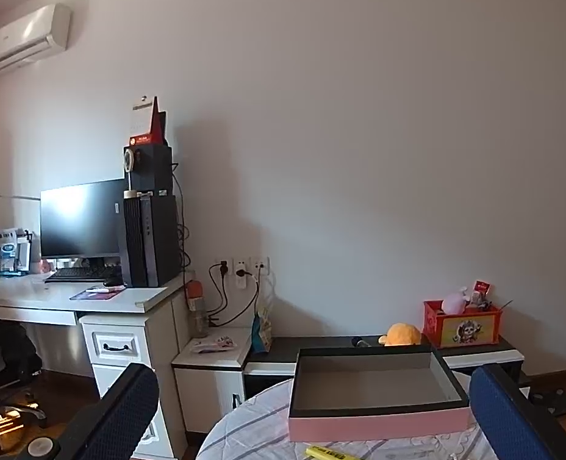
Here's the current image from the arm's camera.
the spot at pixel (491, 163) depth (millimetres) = 1622
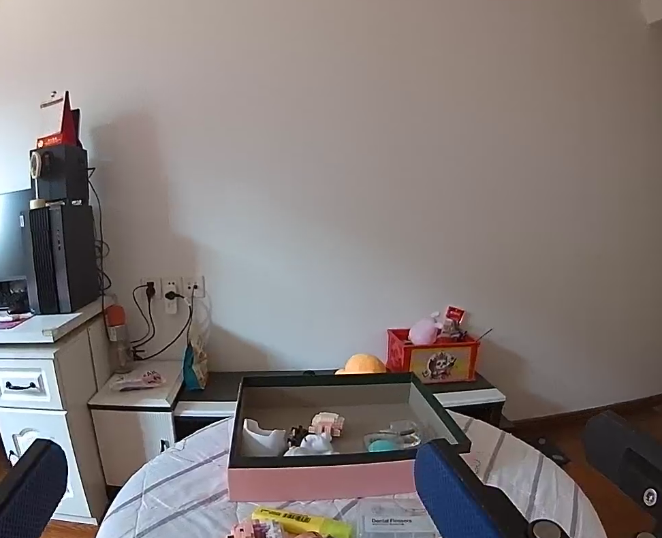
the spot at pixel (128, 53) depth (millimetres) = 1445
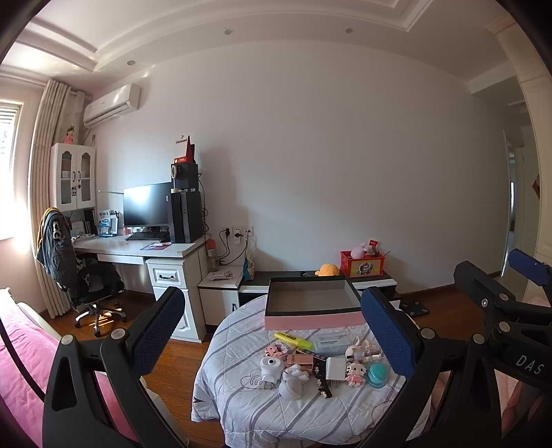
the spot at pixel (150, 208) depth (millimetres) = 1606
